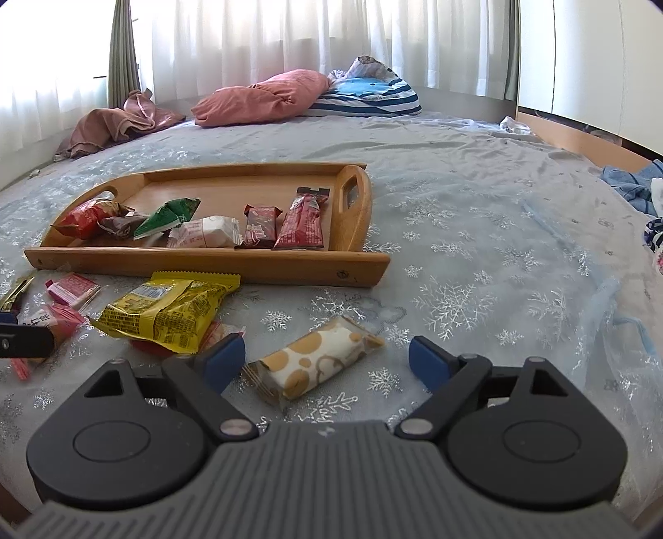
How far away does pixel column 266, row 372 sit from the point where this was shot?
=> 138mm.
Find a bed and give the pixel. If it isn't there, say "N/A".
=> column 477, row 257
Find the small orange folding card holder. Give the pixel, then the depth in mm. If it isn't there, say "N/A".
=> N/A
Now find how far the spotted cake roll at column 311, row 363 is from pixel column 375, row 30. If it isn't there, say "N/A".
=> 1768mm.
